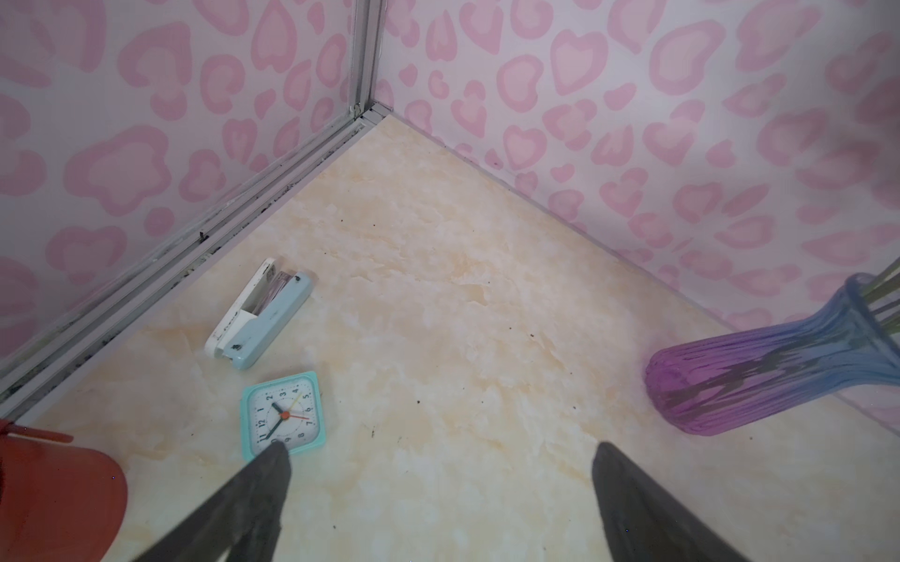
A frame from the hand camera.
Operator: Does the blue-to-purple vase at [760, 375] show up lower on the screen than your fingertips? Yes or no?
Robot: no
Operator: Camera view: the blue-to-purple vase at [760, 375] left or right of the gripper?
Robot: right
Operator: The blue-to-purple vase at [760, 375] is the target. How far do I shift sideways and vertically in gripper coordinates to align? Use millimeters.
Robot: 343 mm to the right, 144 mm down
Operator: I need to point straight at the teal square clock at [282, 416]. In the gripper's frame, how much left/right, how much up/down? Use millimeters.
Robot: 128 mm to the left, 127 mm down
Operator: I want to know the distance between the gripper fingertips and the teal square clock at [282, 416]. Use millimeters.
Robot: 222 mm
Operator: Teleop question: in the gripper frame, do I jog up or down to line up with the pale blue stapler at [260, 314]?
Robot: down
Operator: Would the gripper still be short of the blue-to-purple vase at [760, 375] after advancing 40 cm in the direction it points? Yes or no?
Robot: no
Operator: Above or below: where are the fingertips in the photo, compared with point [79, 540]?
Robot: above
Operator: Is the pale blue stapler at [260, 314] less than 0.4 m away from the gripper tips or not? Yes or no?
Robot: yes
